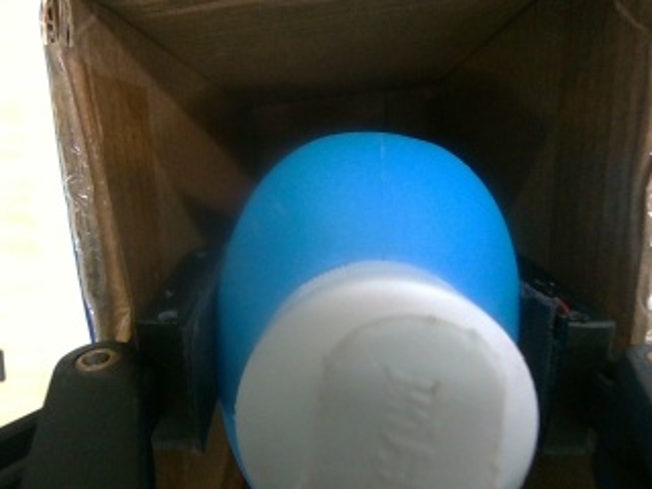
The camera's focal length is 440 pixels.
* **measured depth of the surface at <25, 221>:** 0.26 m.
* **distance camera to the white cap at pixel <386, 384>:** 0.06 m.
* **the surface at <308, 327> distance to camera:** 0.06 m.
* **the surface at <64, 123> distance from lens:** 0.07 m.
* **depth of the surface at <104, 355>:** 0.07 m.
* **closer: the surface at <17, 92> or the surface at <102, 74>:** The surface at <102, 74>.
* **the surface at <563, 198> depth estimate:** 0.10 m.
